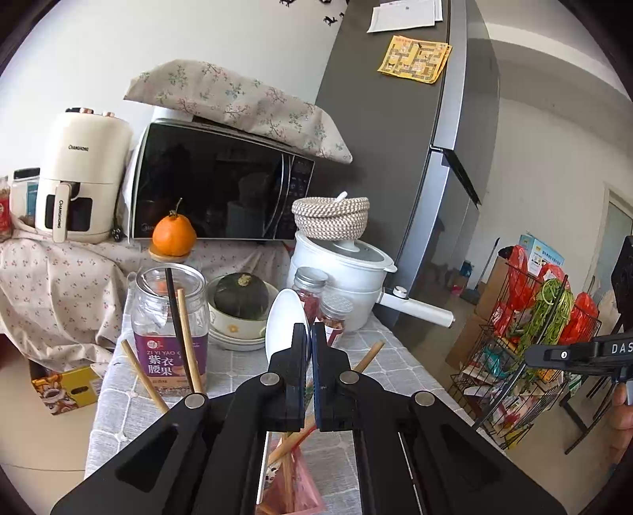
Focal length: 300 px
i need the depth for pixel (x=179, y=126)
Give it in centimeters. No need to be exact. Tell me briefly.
Along the camera's viewing axis, pixel (x=179, y=126) is 37 cm out.
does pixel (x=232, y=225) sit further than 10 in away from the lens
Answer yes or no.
Yes.
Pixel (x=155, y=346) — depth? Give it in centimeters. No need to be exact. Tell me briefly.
Relative to the camera, pixel (x=155, y=346) sits at a depth of 22 cm.
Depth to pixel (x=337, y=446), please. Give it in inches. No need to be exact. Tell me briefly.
Pixel (x=337, y=446) appears at a camera distance of 10 in.
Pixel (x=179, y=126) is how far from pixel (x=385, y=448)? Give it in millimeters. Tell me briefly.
Pixel (x=179, y=126) lies at a distance from pixel (x=385, y=448) of about 537 mm.
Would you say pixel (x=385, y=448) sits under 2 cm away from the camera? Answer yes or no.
No.
